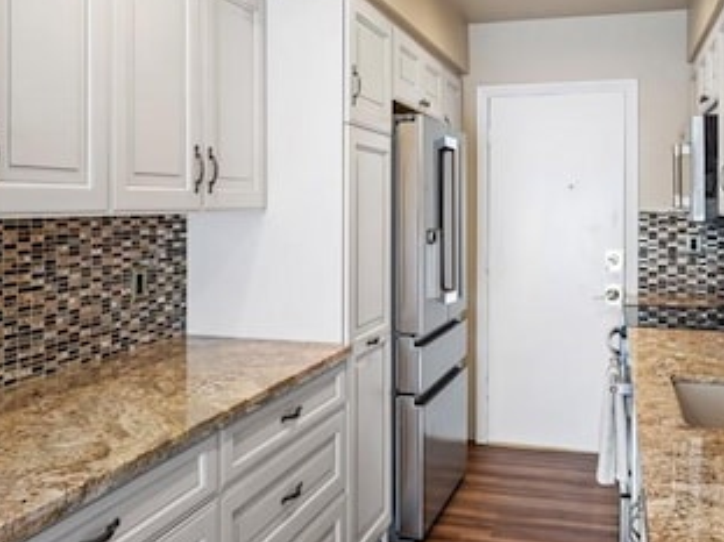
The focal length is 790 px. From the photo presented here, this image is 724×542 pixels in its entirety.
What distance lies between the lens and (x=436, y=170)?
3418mm

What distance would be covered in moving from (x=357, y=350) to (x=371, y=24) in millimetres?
1224

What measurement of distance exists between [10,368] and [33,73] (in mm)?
809

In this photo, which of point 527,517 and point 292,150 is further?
point 527,517

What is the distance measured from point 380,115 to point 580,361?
7.12 feet

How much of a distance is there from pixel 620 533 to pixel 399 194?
1.67m

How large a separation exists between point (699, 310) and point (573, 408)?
1.15m

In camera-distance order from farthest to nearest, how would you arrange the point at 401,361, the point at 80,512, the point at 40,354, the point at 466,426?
1. the point at 466,426
2. the point at 401,361
3. the point at 40,354
4. the point at 80,512

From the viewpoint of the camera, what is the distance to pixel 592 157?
14.5ft

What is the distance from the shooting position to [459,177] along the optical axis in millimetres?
3875

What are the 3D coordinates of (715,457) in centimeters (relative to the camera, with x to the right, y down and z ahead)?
(68, 35, 154)

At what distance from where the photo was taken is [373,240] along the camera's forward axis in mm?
3008

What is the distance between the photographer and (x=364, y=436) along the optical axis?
9.74ft

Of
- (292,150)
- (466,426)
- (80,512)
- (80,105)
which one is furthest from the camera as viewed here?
(466,426)

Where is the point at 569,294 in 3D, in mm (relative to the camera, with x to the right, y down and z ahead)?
(1186, 125, 4501)

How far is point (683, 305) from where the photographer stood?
3729 millimetres

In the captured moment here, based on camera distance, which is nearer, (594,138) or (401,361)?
(401,361)

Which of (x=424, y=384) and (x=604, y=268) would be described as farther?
(x=604, y=268)

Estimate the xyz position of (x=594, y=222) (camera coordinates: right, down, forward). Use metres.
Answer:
(1.32, -0.28, 4.44)

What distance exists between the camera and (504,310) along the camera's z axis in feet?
15.2

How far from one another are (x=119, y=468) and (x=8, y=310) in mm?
792

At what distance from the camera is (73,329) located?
2345 mm

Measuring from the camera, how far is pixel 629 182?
4.36m
